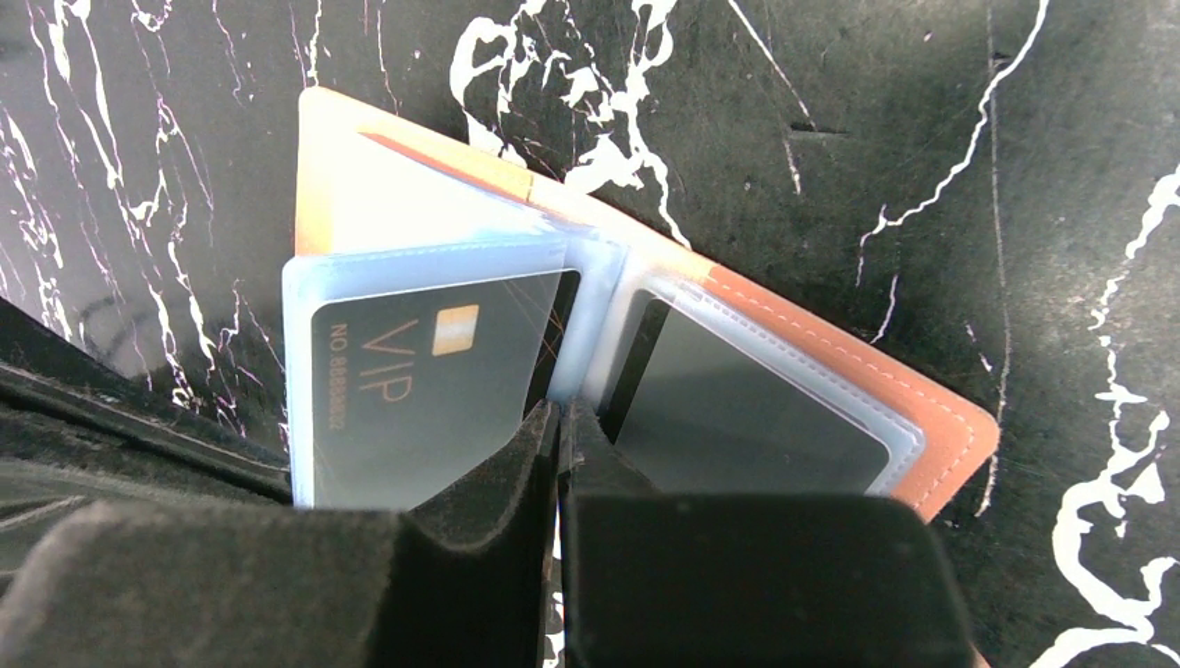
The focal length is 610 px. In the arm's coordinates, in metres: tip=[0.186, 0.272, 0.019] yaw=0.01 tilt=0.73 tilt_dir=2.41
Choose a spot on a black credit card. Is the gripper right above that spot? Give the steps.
Black credit card: at (432, 358)
Spot straight below the gripper: (575, 399)
Error right in the picture ≈ -0.004 m
Error up in the picture ≈ 0.027 m
Picture right, in the arm's axes = (cos(yaw), sin(yaw)) = (cos(0.01), sin(0.01)) = (1.000, 0.010)
Picture up, in the arm's axes = (-sin(yaw), cos(yaw)) = (-0.010, 1.000)
Move = error right × picture right + error up × picture up = -0.004 × (1.000, 0.010) + 0.027 × (-0.010, 1.000) = (-0.004, 0.027) m
Target = tip + move = (0.186, 0.272) + (-0.004, 0.027) = (0.182, 0.299) m
Length of the move = √((-0.004)² + 0.027²) = 0.027 m
Lined up (within 0.02 m)? 0.027 ≥ 0.02, so no
